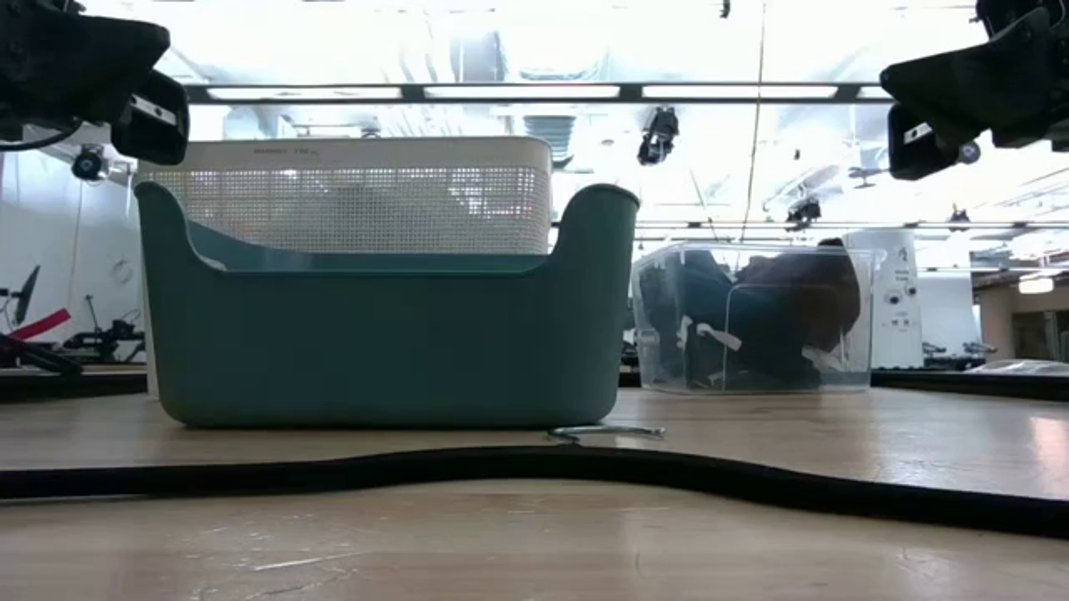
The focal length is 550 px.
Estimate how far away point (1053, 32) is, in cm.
30.2
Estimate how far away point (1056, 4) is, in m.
0.33
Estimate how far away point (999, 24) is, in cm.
35.8
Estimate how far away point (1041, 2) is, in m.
0.33
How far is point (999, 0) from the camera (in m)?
0.35
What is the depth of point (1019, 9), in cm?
34.4
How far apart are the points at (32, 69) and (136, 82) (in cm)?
4.7
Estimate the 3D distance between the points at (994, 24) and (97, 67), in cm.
55.8
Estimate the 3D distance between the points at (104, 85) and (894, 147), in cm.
54.6
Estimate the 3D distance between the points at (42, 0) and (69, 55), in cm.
8.1
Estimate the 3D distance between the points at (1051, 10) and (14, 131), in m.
0.66
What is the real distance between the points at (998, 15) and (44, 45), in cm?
58.9
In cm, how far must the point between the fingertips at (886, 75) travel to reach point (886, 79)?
0.3
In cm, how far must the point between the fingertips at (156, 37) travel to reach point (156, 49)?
0.6
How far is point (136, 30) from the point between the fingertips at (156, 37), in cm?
0.9
